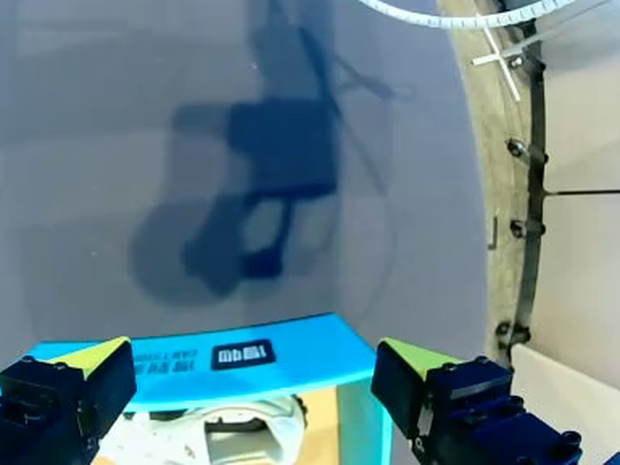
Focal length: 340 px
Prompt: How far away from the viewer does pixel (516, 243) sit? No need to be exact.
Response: About 56 in

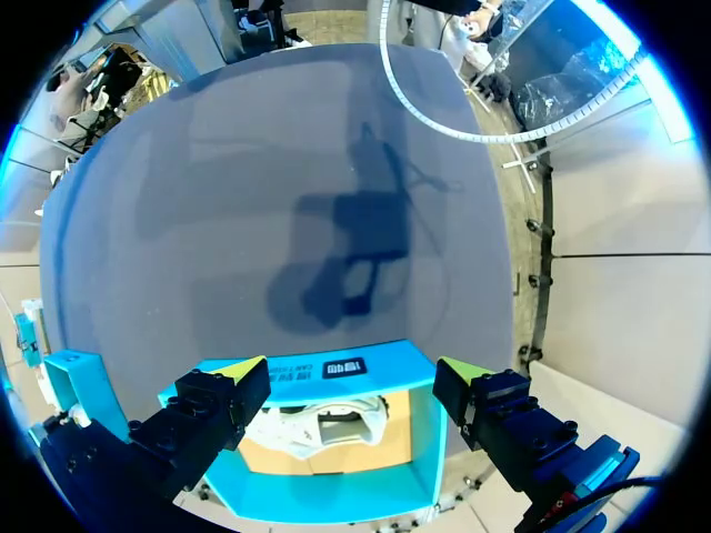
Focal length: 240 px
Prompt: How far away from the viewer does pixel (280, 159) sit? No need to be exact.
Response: About 14 in

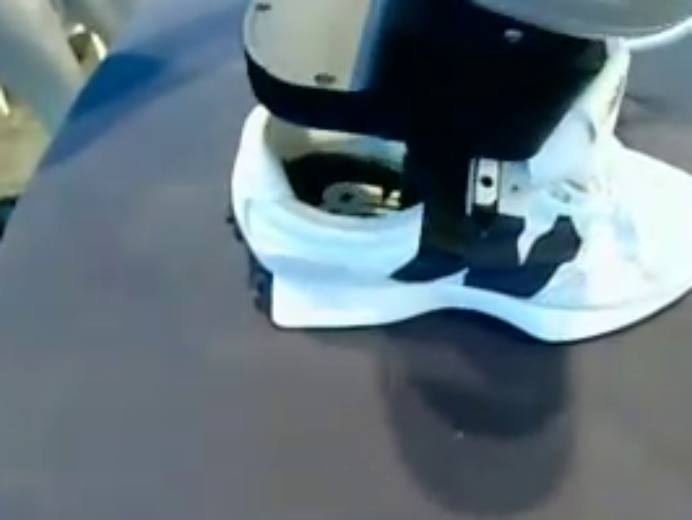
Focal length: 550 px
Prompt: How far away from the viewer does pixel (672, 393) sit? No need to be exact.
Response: About 11 in

